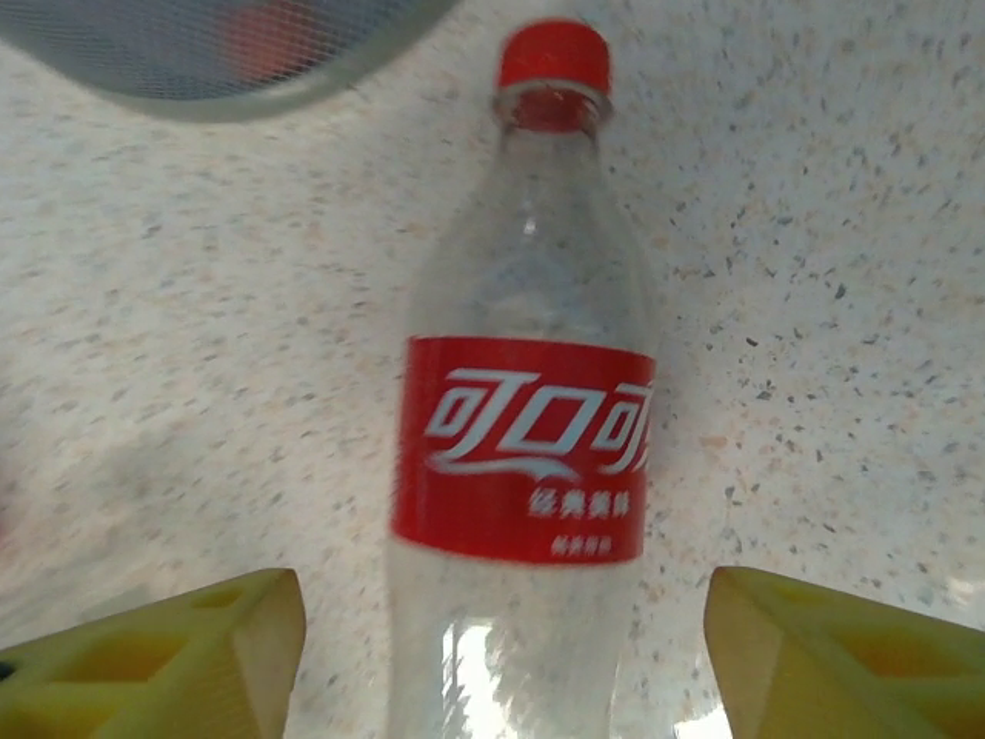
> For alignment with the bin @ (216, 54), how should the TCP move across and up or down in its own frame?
left 8.7 cm; up 7.9 cm
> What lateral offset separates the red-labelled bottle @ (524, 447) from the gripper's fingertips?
right 0.4 cm
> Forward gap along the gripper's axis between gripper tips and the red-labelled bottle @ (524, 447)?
3.4 cm
